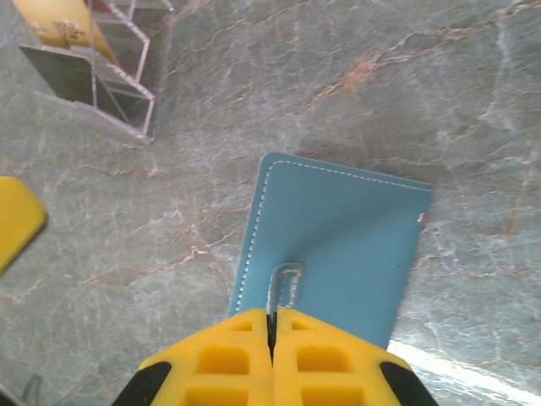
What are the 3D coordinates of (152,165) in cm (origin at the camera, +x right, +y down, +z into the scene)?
(-9.0, -2.6, 24.4)

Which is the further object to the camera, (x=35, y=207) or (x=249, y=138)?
(x=249, y=138)

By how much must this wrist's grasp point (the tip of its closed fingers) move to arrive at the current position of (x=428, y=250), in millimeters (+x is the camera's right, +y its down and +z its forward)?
(74, -11, 64)

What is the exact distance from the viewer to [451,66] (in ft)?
0.48

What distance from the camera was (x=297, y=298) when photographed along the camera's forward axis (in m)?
0.18

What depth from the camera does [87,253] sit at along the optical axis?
293mm

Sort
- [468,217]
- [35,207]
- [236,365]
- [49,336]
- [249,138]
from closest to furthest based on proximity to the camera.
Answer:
1. [236,365]
2. [35,207]
3. [468,217]
4. [249,138]
5. [49,336]

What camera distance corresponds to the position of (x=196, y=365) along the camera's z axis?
65 millimetres

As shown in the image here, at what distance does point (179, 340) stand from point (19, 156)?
0.859 ft

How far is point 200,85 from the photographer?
21.7 centimetres

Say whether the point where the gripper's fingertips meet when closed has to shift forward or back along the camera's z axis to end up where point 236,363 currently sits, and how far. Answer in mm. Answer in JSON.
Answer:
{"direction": "back", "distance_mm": 23}

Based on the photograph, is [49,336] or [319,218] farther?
[49,336]

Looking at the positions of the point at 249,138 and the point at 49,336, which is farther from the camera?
the point at 49,336

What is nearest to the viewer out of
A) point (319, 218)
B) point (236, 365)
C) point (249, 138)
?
point (236, 365)

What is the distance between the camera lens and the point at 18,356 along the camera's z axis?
375 mm

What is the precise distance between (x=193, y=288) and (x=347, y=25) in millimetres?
190

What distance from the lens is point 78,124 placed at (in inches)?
11.26

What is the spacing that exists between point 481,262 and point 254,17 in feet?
0.58

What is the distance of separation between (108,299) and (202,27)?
23.1cm

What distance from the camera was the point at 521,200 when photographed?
0.14 meters

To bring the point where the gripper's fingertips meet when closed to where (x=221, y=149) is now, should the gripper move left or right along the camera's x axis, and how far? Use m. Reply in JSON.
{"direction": "left", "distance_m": 0.034}

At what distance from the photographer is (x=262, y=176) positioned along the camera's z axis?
19.4 cm

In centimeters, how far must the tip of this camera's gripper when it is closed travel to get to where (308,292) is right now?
9.0

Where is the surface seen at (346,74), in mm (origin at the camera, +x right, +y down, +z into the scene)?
(37, -65, 170)

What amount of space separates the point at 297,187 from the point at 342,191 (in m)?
0.03

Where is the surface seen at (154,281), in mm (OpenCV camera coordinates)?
(-92, 62, 253)
